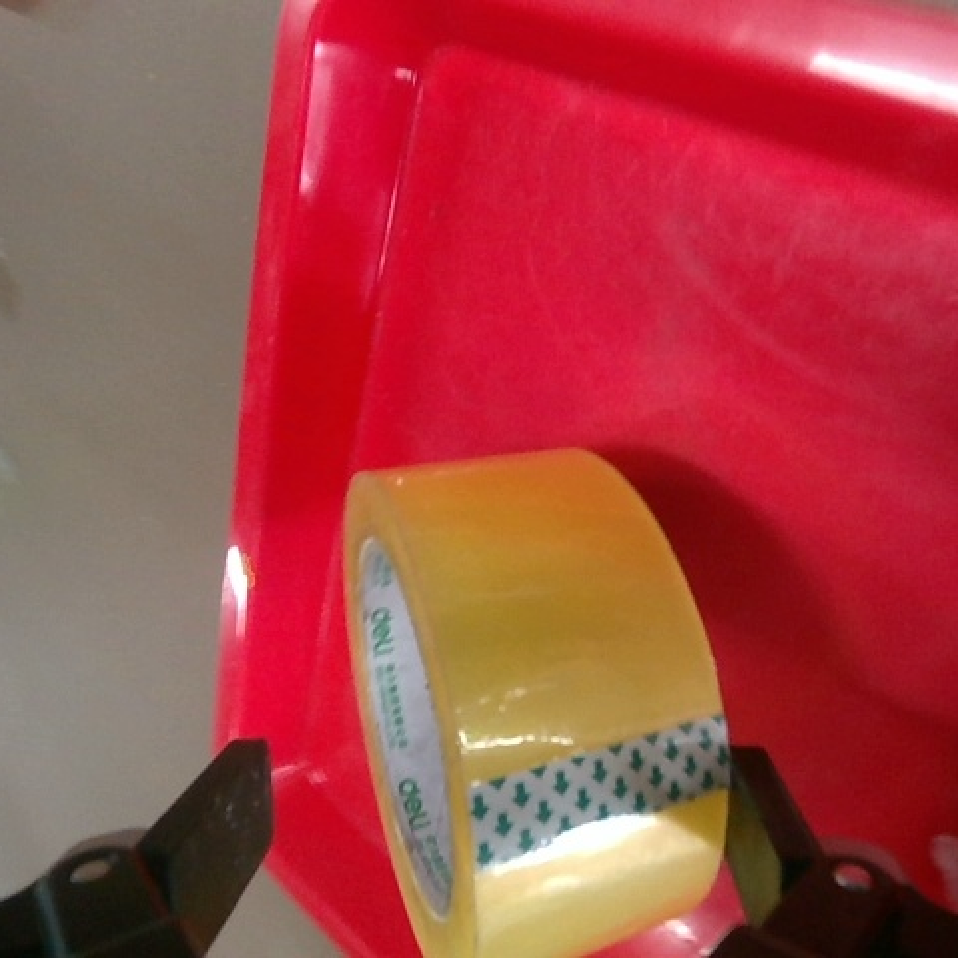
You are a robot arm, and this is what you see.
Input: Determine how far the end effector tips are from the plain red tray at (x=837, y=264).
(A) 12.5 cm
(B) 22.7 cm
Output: A
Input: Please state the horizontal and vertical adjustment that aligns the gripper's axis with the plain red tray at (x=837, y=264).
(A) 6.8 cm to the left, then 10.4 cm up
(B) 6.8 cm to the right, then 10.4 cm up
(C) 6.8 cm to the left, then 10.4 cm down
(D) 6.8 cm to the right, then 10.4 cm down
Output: B
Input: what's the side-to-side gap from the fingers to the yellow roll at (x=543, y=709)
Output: 0.9 cm to the right
